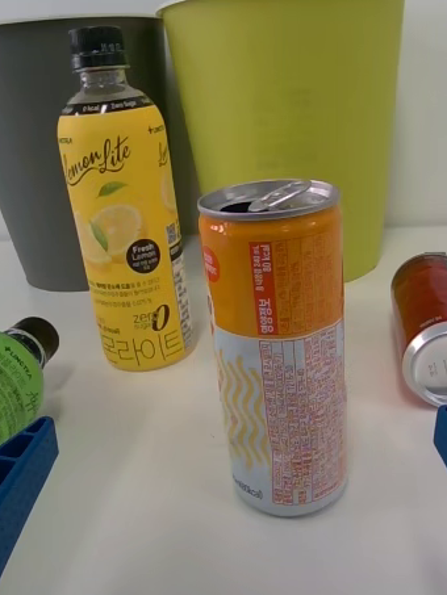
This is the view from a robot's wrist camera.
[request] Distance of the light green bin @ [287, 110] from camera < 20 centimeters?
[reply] No
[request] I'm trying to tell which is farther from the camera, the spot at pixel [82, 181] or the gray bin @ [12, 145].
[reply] The gray bin @ [12, 145]
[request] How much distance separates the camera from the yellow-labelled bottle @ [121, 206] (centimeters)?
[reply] 29.6 centimeters
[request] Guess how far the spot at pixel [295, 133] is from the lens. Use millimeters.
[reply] 374 millimeters
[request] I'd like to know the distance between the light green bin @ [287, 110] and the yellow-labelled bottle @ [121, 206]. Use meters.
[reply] 0.151 meters
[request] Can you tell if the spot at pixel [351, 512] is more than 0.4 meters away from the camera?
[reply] No
